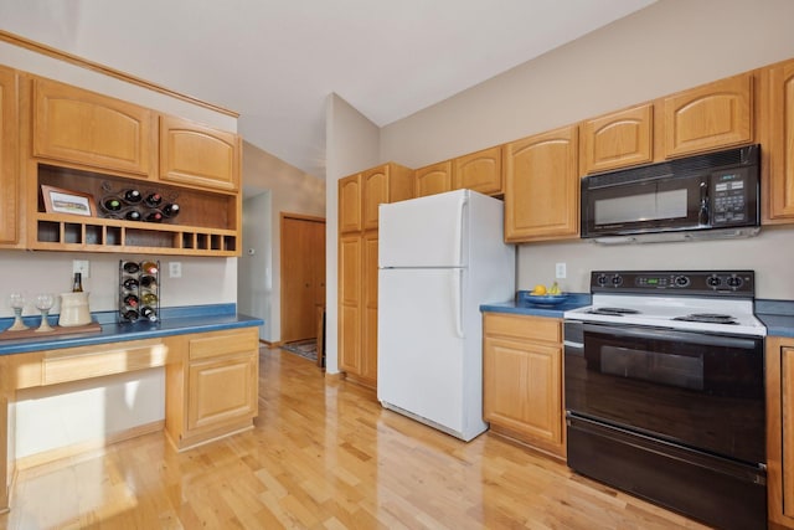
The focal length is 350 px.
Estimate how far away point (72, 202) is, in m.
2.047
